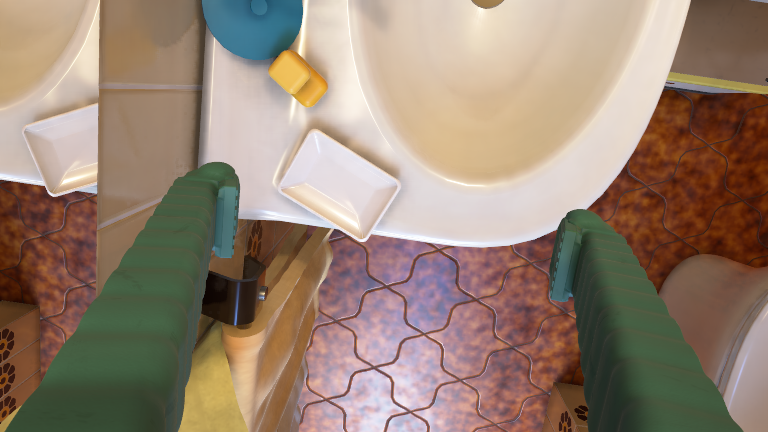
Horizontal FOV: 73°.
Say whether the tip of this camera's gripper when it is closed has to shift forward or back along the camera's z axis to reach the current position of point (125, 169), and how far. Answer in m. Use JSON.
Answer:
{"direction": "forward", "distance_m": 0.098}

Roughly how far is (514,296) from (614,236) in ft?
3.958

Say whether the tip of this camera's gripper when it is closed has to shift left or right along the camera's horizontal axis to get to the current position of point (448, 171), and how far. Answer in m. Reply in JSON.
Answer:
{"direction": "right", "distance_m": 0.064}

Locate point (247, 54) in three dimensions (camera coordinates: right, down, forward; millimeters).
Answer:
(-136, -161, 522)

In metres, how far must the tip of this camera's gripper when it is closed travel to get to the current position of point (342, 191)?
0.282

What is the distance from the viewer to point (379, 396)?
1.518 meters

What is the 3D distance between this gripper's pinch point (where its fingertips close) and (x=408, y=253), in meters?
1.117

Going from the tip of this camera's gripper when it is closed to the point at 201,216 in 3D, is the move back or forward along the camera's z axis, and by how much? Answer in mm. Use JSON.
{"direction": "back", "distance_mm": 93}

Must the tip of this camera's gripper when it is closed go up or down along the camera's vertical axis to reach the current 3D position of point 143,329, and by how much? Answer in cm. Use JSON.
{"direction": "down", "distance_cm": 1.9}

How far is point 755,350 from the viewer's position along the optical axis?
3.140 ft

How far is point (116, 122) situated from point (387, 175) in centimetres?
27.1

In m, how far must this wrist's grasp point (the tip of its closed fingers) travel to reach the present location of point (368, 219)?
0.279

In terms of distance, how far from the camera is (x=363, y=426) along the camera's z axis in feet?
5.063

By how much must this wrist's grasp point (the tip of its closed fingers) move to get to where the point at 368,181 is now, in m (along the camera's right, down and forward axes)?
(-0.024, -0.044, 0.271)

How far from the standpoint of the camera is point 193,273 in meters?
0.154

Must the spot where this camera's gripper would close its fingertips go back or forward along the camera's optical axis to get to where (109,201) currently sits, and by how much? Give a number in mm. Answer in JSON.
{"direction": "forward", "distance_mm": 82}

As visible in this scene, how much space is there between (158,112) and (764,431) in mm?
1174

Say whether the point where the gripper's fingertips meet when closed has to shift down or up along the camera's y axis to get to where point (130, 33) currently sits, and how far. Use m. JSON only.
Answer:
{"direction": "up", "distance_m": 0.138}

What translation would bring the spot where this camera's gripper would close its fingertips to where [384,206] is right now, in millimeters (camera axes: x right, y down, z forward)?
(-7, -16, 268)

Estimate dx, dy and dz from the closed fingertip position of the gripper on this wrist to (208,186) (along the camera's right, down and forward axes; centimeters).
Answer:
(-9.6, -2.1, -3.7)
